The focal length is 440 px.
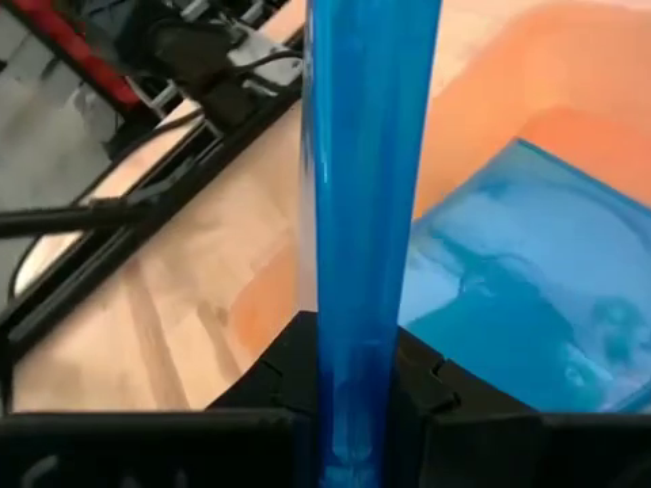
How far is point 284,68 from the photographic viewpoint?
0.419 metres

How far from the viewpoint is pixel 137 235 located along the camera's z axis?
1.407 ft

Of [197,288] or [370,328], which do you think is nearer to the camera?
[370,328]

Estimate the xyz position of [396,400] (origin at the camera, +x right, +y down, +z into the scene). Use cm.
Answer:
(1.1, 2.5, 7.1)

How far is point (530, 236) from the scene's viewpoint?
0.709ft

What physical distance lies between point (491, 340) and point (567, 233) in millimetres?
63

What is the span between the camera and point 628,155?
9.72 inches

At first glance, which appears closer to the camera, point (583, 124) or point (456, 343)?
point (456, 343)

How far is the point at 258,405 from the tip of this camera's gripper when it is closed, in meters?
0.051

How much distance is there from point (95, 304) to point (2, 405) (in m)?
0.123

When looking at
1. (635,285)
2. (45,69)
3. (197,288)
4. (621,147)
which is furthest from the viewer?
(45,69)

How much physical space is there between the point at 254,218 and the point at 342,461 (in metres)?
0.306

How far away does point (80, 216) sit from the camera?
39.0 cm

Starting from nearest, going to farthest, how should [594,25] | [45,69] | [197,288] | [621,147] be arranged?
[621,147]
[594,25]
[197,288]
[45,69]

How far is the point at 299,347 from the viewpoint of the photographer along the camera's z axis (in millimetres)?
80

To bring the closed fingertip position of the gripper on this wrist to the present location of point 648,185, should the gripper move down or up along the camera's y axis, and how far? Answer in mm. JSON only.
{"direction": "up", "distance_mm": 49}

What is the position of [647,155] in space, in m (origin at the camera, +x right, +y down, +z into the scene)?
(0.167, -0.046, 0.242)

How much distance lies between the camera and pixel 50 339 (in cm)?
43.3

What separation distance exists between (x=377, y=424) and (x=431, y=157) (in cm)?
25.8

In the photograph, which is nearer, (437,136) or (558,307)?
(558,307)

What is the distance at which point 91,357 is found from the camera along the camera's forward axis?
387 mm

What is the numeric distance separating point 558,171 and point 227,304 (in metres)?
0.235

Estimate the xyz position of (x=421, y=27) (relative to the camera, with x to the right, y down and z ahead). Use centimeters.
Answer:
(1.2, -2.8, 5.8)

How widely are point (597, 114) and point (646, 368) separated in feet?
0.519

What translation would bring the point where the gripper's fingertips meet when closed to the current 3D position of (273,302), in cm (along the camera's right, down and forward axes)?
(-4.0, 2.3, 20.7)

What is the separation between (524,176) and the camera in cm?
24.0

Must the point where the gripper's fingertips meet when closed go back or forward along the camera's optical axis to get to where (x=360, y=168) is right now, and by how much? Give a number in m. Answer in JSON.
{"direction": "back", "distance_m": 0.046}
